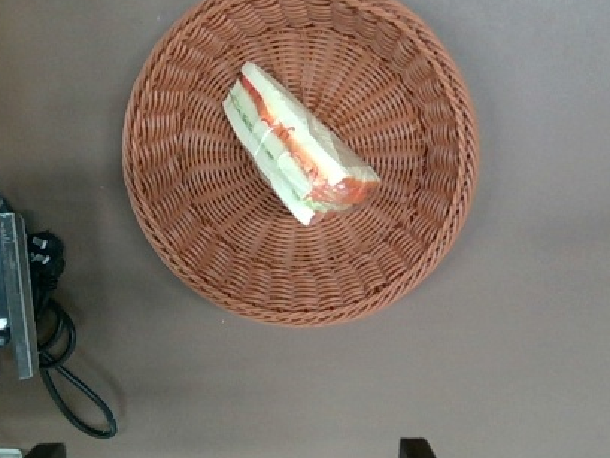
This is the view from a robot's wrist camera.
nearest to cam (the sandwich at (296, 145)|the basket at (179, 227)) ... The sandwich.
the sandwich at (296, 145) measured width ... 6 centimeters.
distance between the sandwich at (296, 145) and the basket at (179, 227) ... 15 centimeters.
